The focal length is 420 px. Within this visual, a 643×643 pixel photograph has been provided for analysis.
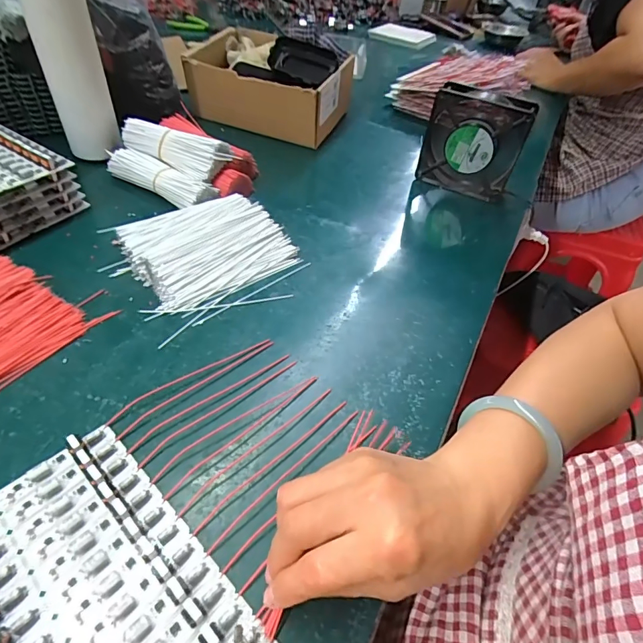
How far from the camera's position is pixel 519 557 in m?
0.281

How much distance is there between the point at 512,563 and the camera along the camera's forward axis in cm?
28.0

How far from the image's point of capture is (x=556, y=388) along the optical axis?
11.47 inches

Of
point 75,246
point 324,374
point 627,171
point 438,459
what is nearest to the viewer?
point 438,459

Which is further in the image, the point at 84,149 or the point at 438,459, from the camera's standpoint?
the point at 84,149

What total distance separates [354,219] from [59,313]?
0.330 m

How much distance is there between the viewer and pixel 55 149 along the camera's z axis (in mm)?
580

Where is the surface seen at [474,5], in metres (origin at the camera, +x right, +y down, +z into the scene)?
(0.489, -1.009, 1.331)

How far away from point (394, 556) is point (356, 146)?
577 mm

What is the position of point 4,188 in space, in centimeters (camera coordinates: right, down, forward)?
(-30.0, -12.6, 39.4)

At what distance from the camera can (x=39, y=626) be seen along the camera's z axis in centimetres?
21.9

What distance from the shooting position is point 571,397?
0.942ft

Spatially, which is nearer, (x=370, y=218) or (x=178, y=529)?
(x=178, y=529)

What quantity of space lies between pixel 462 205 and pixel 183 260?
0.377 meters

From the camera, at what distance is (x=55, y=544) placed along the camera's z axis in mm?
247

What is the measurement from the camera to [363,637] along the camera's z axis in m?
0.232

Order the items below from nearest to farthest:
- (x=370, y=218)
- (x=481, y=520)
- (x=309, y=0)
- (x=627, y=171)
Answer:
(x=481, y=520), (x=370, y=218), (x=627, y=171), (x=309, y=0)

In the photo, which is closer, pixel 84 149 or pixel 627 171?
pixel 84 149

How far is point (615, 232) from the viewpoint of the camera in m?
1.004

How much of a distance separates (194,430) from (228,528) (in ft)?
0.249

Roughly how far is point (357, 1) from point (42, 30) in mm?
1105

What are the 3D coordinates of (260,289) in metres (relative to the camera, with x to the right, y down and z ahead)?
(-0.061, -0.033, 0.417)
